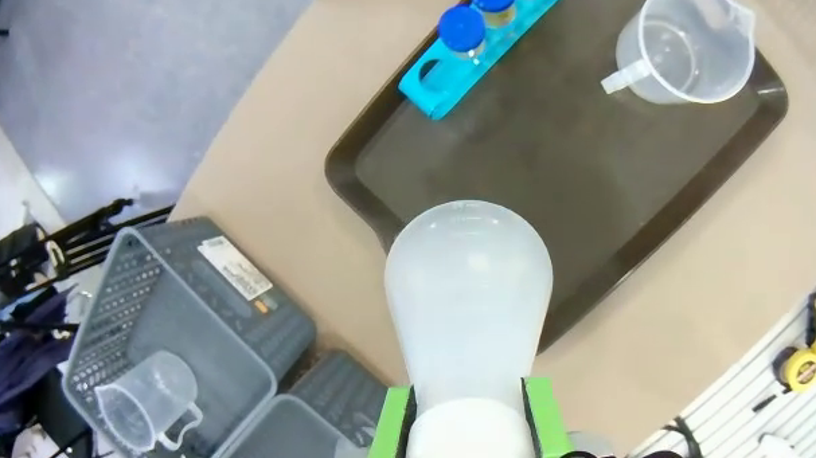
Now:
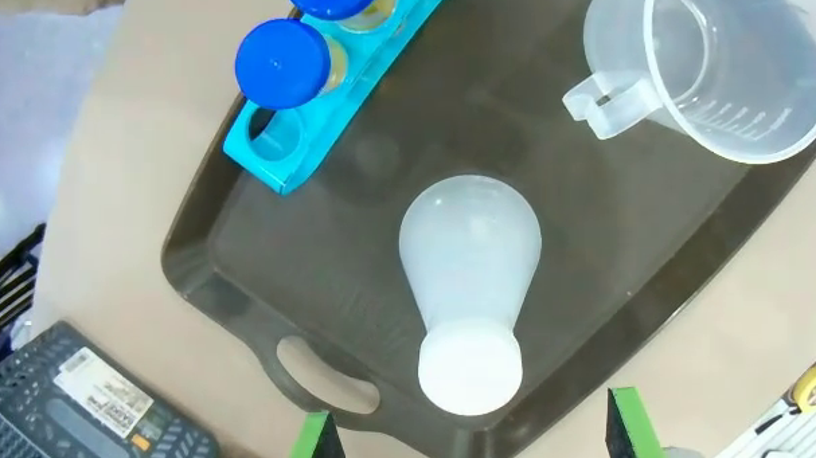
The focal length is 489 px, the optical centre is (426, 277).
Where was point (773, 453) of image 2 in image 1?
[769, 436]
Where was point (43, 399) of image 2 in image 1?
[188, 257]
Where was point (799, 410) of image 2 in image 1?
[790, 389]
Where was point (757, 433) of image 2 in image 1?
[755, 412]
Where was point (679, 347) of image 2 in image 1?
[678, 275]
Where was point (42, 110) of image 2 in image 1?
[138, 96]
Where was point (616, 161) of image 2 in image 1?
[632, 132]
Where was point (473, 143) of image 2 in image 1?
[546, 109]
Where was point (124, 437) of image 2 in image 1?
[249, 299]
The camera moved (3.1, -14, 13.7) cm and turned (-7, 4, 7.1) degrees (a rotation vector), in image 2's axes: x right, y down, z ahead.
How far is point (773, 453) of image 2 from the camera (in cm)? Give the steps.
In image 1: (769, 436)
Lens distortion: too large to triangulate
Depth: about 52.7 cm
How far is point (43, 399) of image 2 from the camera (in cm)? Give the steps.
In image 1: (188, 257)
Lens distortion: too large to triangulate
Depth: about 29.4 cm
